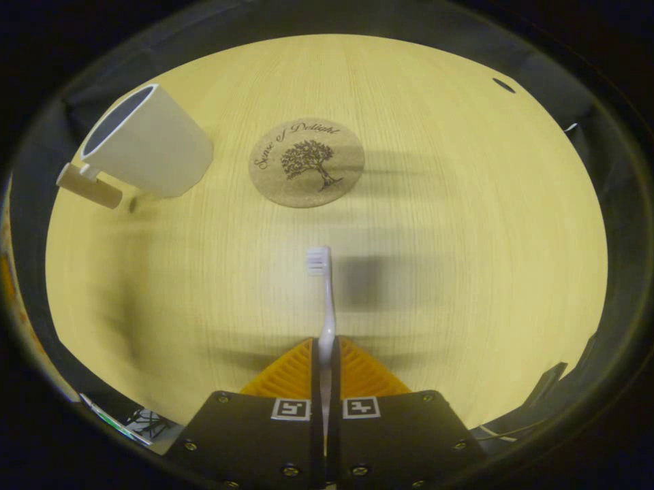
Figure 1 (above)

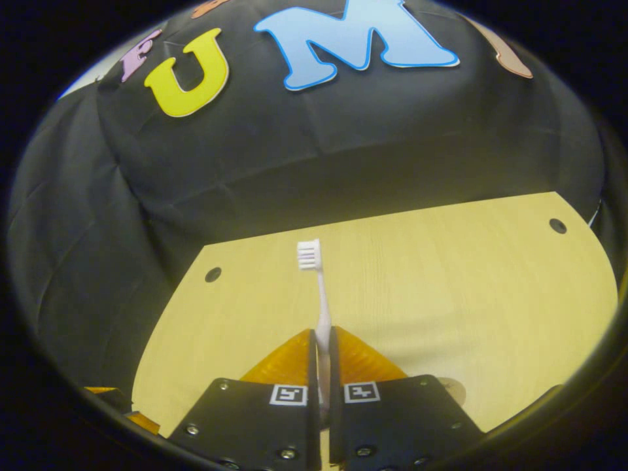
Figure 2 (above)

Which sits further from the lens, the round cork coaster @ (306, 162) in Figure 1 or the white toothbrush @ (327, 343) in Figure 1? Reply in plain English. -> The more distant is the round cork coaster.
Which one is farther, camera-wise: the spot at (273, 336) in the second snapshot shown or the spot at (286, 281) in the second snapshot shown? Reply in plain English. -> It's the spot at (286, 281) in the second snapshot shown.
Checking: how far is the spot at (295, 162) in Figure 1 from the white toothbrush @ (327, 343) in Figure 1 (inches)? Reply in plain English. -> Estimated: 6.0 inches.
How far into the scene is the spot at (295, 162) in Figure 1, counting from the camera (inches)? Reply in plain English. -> It's about 6.5 inches away.
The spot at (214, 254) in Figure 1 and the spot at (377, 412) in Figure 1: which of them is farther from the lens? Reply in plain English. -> The spot at (214, 254) in Figure 1 is more distant.
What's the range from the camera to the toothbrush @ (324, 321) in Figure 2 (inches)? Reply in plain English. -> 5.5 inches, roughly.
